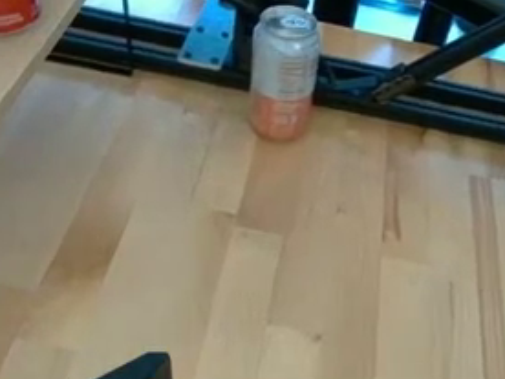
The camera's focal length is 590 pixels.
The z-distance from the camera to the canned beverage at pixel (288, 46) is 55.4 centimetres.
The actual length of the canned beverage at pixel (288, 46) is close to 12.9 centimetres.
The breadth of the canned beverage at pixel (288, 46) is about 6.1 centimetres.
